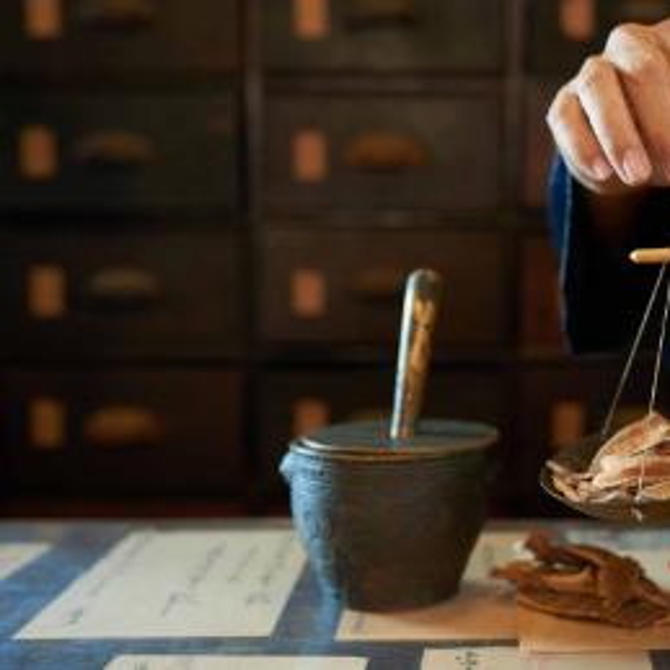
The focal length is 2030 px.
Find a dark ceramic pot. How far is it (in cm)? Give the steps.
Position in the image: (389, 508)
Endpoints: (301, 539), (487, 474)
Apparent span = sqrt((487 - 301)**2 + (539 - 474)**2) = 197 px
True span ~ 10.8 cm
Distance = focal length * true span / apparent span = 2030 * 10.8 / 197 = 111.3 cm
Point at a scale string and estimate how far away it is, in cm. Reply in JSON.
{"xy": [655, 381], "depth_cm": 114.4}
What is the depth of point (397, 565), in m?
1.115
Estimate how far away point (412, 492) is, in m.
1.107
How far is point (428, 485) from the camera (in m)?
1.110
